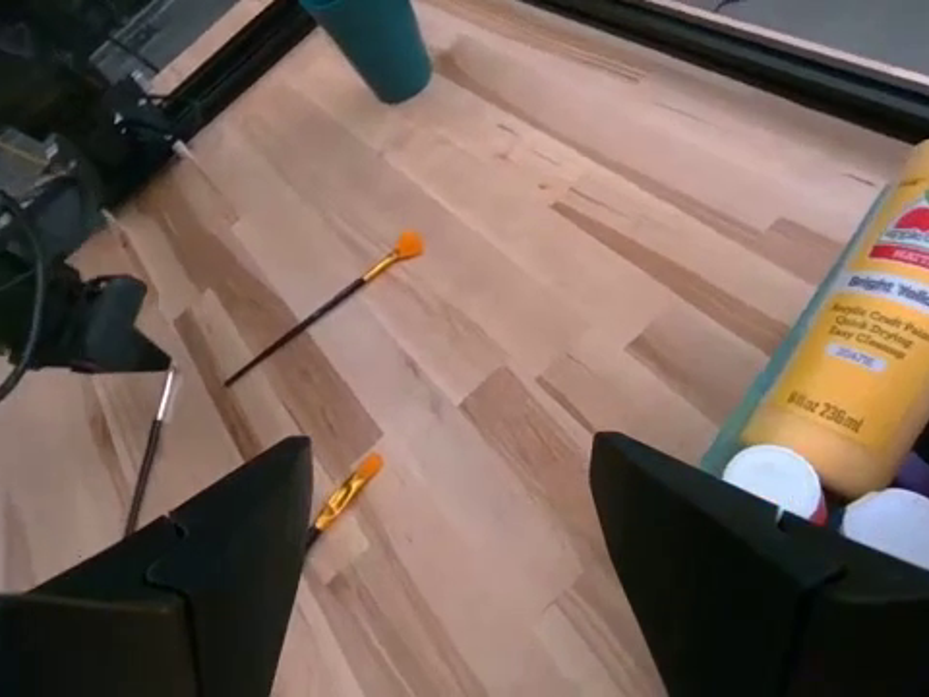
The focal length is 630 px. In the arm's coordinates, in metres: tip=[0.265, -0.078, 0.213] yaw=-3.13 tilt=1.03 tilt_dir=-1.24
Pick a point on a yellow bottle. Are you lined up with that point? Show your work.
Yellow bottle: pixel (885, 312)
Going straight down, the gripper lands at: (663, 641)
Gap right in the image ≈ 0.106 m
Gap up in the image ≈ 0.087 m
Image right, in the arm's axes = (cos(yaw), sin(yaw)) = (cos(-3.13), sin(-3.13)) = (-1.000, -0.012)
Image up, in the arm's axes = (-sin(yaw), cos(yaw)) = (0.012, -1.000)
Move = gap right × image right + gap up × image up = 0.106 × (-1.000, -0.012) + 0.087 × (0.012, -1.000) = (-0.105, -0.088) m
Target = tip + move = (0.265, -0.078) + (-0.105, -0.088) = (0.160, -0.166) m
Length of the move = √((-0.105)² + (-0.088)²) = 0.137 m
Lined up (within 0.02 m)? 0.137 ≥ 0.02, so no
